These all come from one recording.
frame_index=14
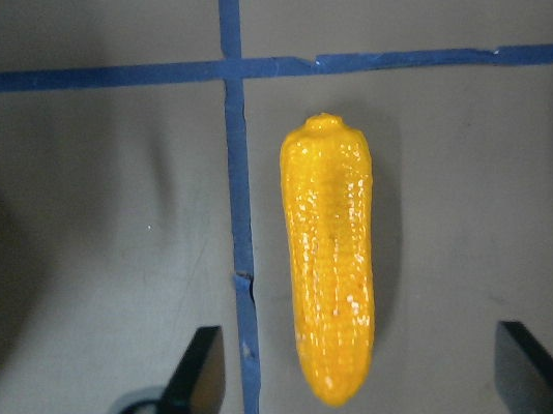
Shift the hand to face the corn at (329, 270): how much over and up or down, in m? Left by 0.009 m and up by 0.009 m
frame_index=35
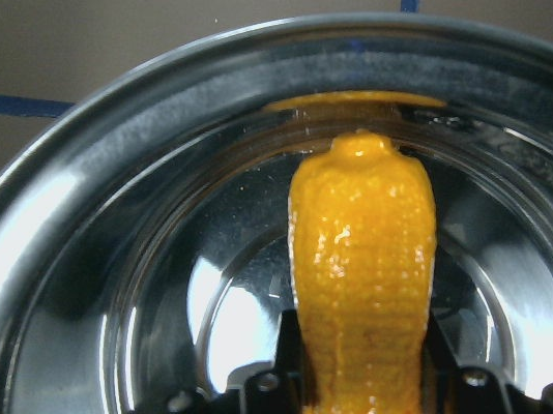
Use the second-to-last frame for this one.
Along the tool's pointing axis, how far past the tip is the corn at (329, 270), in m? 0.049 m
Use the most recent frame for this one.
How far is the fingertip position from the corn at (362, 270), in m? 0.041 m
